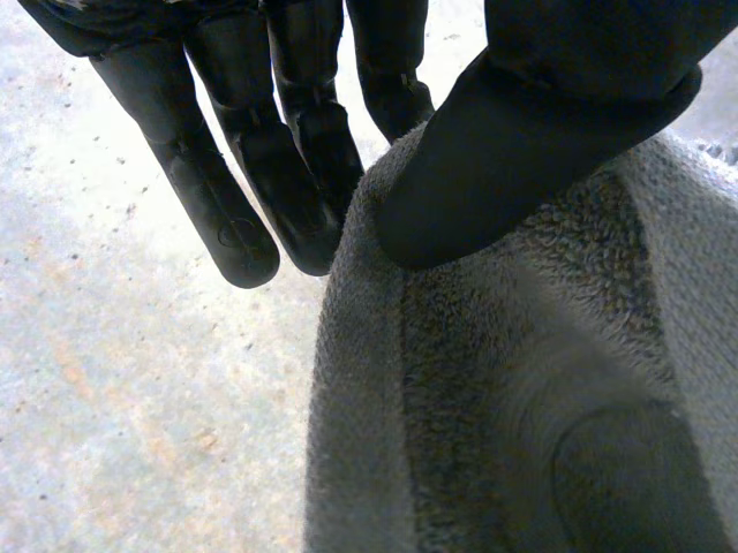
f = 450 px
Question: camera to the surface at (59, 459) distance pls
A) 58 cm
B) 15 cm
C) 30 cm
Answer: A

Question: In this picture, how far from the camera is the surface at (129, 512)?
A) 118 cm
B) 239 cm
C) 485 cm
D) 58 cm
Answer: D

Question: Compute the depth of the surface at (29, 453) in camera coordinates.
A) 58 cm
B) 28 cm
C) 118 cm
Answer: A

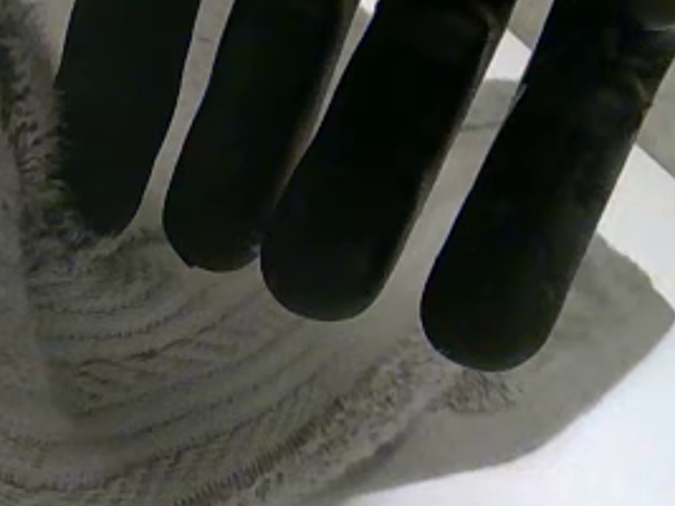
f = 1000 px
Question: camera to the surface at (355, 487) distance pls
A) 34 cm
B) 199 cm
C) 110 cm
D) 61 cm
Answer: A

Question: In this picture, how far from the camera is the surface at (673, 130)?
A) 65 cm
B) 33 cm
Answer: A

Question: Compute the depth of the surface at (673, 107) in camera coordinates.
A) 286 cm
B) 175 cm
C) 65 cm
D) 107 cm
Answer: C

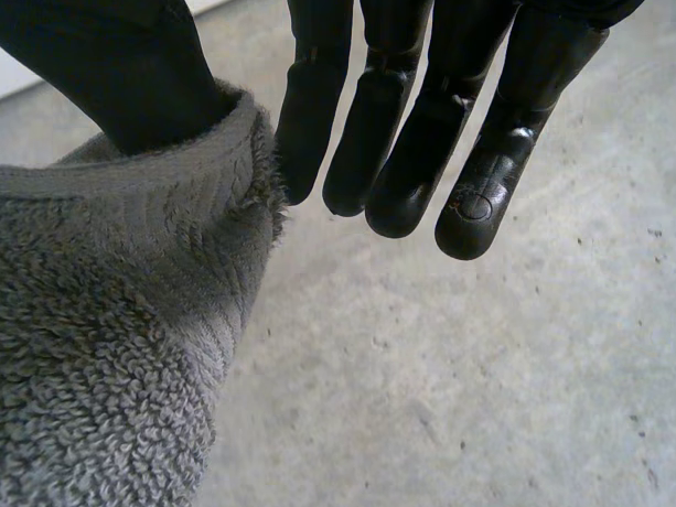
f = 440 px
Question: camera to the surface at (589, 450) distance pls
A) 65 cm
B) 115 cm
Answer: A

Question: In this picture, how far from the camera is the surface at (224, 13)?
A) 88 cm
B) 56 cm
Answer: A

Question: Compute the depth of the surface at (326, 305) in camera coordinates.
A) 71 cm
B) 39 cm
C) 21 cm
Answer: A

